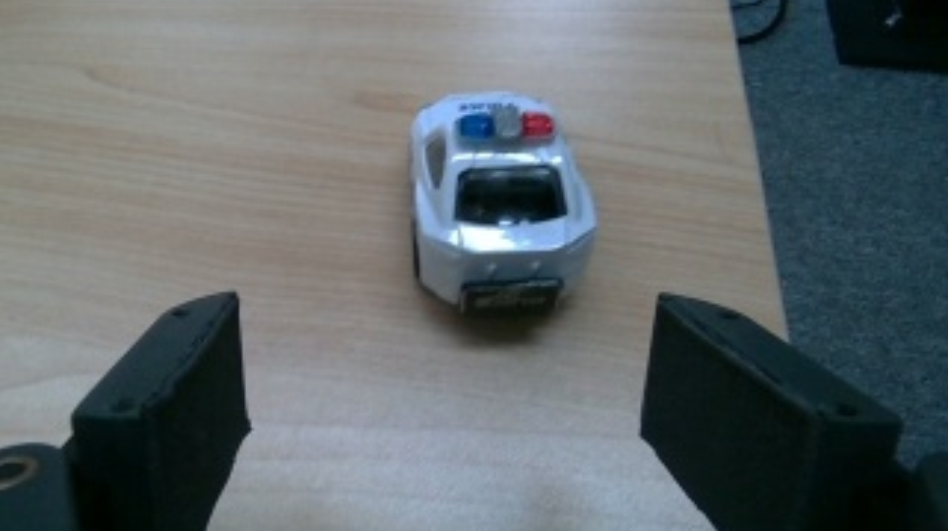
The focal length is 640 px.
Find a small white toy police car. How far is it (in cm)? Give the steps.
Location: (506, 216)
Edge pixels: (415, 206), (593, 200)
Size in pixels = √((593 − 415)² + (206 − 200)²) = 178 px
Actual size ≈ 3.9 cm
Depth = focal length × actual size / size in pixels = 640 × 3.9 / 178 = 14.0 cm
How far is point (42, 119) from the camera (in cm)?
19.9
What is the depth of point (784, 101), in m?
1.015
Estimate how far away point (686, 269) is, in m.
0.161
